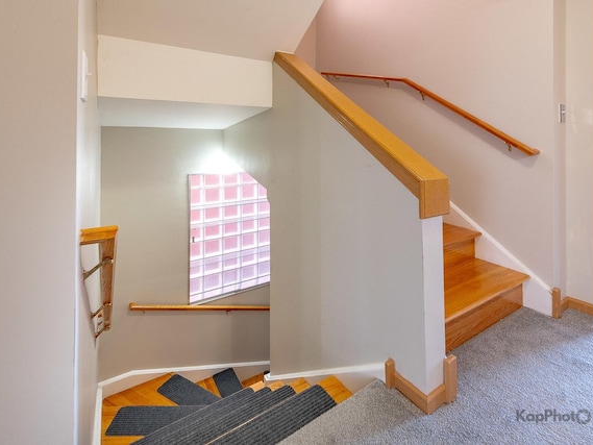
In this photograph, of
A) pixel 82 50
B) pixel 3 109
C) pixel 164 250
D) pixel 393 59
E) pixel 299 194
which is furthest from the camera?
pixel 164 250

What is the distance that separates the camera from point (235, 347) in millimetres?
3783

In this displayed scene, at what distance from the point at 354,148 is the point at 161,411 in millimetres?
2383

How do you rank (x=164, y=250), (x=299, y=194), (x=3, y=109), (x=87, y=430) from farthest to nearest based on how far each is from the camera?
(x=164, y=250) → (x=299, y=194) → (x=87, y=430) → (x=3, y=109)

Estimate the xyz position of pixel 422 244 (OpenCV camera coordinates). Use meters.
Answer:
(0.43, 0.07, 1.19)

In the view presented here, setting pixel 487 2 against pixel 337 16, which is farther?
pixel 337 16

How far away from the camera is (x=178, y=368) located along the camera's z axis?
3466mm

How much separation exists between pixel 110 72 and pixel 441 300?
179cm

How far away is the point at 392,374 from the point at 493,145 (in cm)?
152

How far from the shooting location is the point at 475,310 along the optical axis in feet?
5.66

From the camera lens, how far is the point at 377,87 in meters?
2.88

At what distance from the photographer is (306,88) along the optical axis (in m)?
1.75

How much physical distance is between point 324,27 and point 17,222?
348cm

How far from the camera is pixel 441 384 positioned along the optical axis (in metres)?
1.30

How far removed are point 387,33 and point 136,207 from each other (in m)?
2.58

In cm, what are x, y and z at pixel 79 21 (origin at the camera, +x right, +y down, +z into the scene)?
(-59, -55, 94)

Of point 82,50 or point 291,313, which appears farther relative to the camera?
point 291,313

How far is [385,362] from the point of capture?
1.39m

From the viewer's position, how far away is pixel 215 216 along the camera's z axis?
358 centimetres

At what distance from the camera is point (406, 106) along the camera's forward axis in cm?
263

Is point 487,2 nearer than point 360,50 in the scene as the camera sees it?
Yes

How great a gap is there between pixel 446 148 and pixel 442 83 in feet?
1.43

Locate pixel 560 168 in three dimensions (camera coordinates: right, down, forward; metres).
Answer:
(1.41, -0.29, 1.90)
